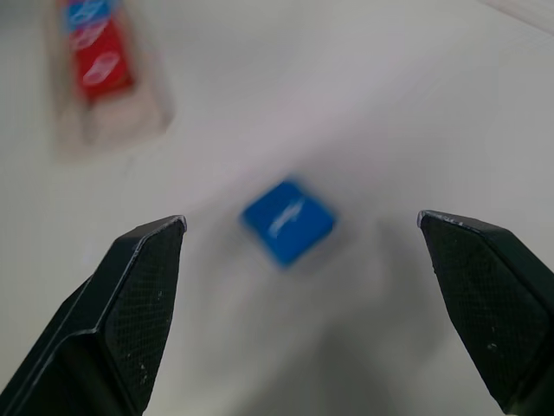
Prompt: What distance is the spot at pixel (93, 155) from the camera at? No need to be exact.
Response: That's 0.18 meters.

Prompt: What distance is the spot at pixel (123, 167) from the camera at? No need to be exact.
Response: That's 0.18 meters.

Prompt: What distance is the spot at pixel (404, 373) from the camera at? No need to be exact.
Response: That's 0.11 meters.

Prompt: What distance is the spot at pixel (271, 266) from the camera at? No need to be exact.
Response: That's 0.14 meters.

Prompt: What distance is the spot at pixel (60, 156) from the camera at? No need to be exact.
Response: That's 0.19 meters.

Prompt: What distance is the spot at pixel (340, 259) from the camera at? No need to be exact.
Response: That's 0.14 meters.

